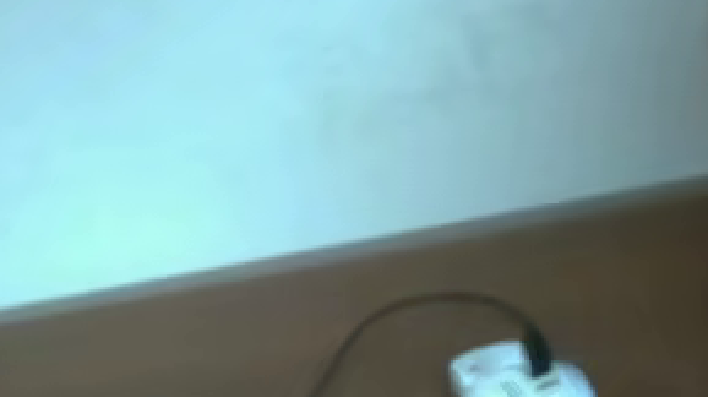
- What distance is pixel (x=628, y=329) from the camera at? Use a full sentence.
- From the viewpoint of this photo, pixel (x=628, y=329) is 61.1 cm away.
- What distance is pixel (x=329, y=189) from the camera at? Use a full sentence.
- From the viewpoint of this photo, pixel (x=329, y=189) is 75.2 cm away.
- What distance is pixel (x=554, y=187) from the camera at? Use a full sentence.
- From the viewpoint of this photo, pixel (x=554, y=187) is 77.3 cm away.
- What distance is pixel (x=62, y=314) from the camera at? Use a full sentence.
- From the viewpoint of this photo, pixel (x=62, y=314) is 75.0 cm away.
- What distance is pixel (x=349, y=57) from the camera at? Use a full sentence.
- From the viewpoint of this photo, pixel (x=349, y=57) is 69.7 cm away.
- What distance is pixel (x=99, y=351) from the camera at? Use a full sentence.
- From the viewpoint of this photo, pixel (x=99, y=351) is 68.6 cm away.
